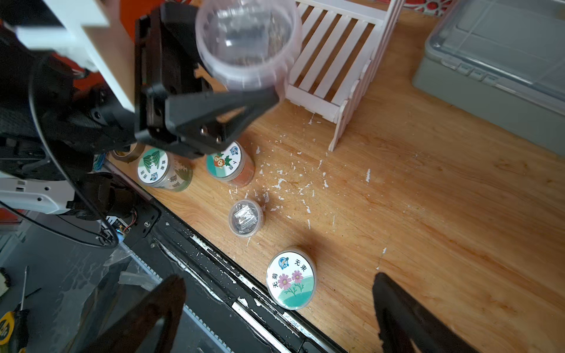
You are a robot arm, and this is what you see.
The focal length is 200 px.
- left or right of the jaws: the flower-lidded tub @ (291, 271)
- Right
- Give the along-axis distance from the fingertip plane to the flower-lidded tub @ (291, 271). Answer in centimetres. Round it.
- 16 centimeters
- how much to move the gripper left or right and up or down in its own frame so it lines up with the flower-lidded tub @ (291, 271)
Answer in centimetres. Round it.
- Right: 2 centimeters and down: 19 centimeters
